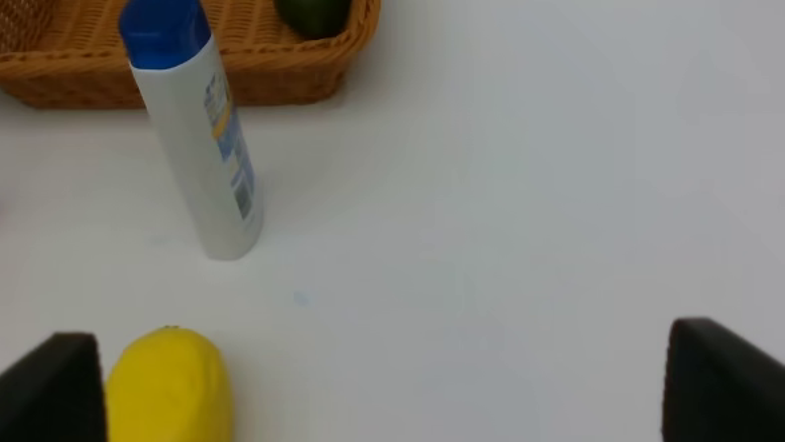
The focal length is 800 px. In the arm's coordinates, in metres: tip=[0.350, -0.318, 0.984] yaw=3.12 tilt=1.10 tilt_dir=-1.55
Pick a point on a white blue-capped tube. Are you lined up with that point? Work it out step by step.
White blue-capped tube: at (204, 138)
Going straight down, the gripper lands: below the picture
Error right in the picture ≈ -0.094 m
Error up in the picture ≈ 0.214 m
Picture right, in the arm's axes = (cos(yaw), sin(yaw)) = (cos(3.12), sin(3.12)) = (-1.000, 0.022)
Picture up, in the arm's axes = (-sin(yaw), cos(yaw)) = (-0.022, -1.000)
Move = error right × picture right + error up × picture up = -0.094 × (-1.000, 0.022) + 0.214 × (-0.022, -1.000) = (0.089, -0.216) m
New position = tip + move = (0.350, -0.318) + (0.089, -0.216) = (0.439, -0.534) m
Length of the move = √(0.089² + (-0.216)²) = 0.234 m
Lined up (within 0.02 m)? 0.234 ≥ 0.02, so no
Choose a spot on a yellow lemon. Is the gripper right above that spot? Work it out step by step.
Yellow lemon: at (168, 405)
Going straight down, the gripper lands: below the picture
Error right in the picture ≈ -0.105 m
Error up in the picture ≈ 0.096 m
Picture right, in the arm's axes = (cos(yaw), sin(yaw)) = (cos(3.12), sin(3.12)) = (-1.000, 0.022)
Picture up, in the arm's axes = (-sin(yaw), cos(yaw)) = (-0.022, -1.000)
Move = error right × picture right + error up × picture up = -0.105 × (-1.000, 0.022) + 0.096 × (-0.022, -1.000) = (0.103, -0.098) m
New position = tip + move = (0.350, -0.318) + (0.103, -0.098) = (0.453, -0.416) m
Length of the move = √(0.103² + (-0.098)²) = 0.142 m
Lined up (within 0.02 m)? 0.142 ≥ 0.02, so no
